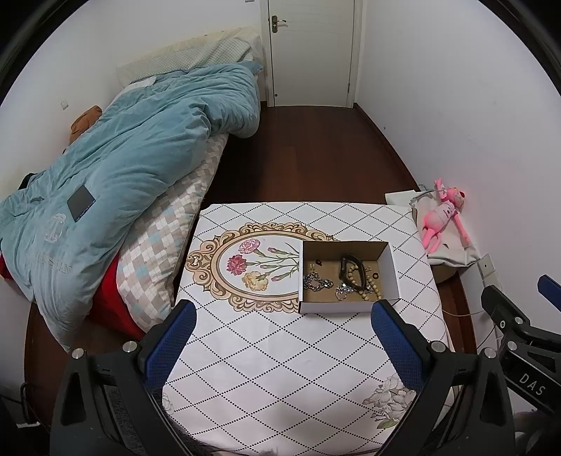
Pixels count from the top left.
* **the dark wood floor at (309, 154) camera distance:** 140.1 centimeters
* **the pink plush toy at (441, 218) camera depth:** 72.9 centimeters
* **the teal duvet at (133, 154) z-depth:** 41.5 centimeters
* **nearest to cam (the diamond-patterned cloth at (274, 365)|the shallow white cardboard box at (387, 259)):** the diamond-patterned cloth
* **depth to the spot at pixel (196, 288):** 40.8 centimeters
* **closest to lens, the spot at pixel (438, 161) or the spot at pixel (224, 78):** the spot at pixel (438, 161)
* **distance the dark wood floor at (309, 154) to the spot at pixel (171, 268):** 123.1 centimeters
